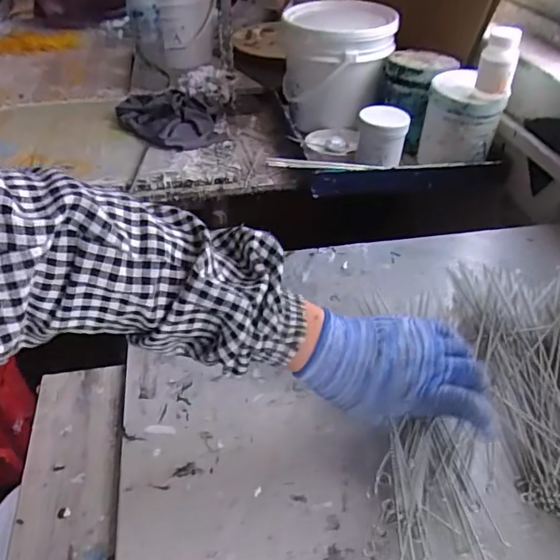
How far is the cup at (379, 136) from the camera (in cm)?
80.5
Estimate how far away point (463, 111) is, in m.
0.779
